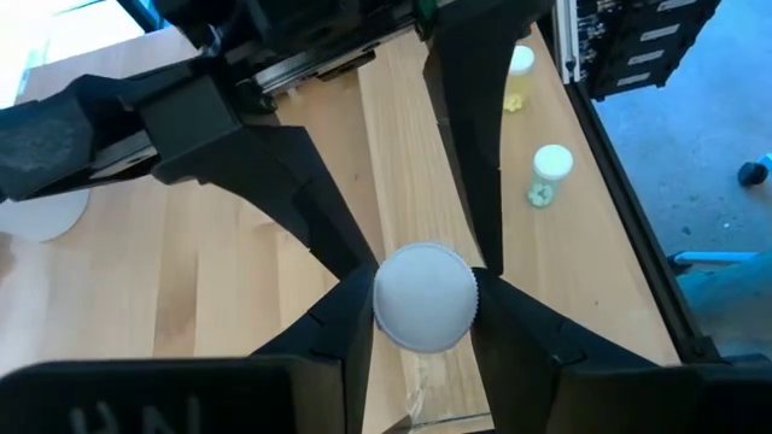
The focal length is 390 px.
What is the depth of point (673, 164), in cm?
121.0
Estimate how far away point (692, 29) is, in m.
0.508
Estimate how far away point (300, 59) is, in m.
0.113
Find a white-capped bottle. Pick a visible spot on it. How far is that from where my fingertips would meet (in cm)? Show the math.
Where the fingertips would meet: pixel (425, 289), depth ≈ 11.0 cm
White-capped bottle: pixel (423, 297), depth ≈ 9.8 cm
Ahead = object depth - fingertip depth = 9.8 - 11.0 = -1.2 cm
Right of the fingertips ≈ -0.2 cm
Down from the fingertips ≈ 0.0 cm
Distance = √(ahead² + right² + down²) = √((-1.2)² + (-0.2)² + 0.0²) = 1.2 cm
